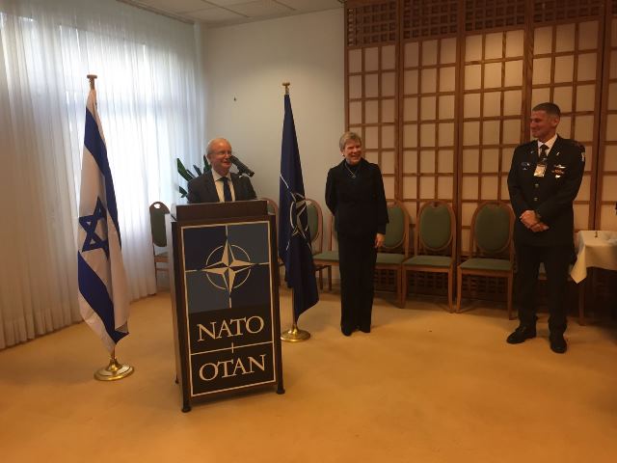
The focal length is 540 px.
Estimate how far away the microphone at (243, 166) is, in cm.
585.9
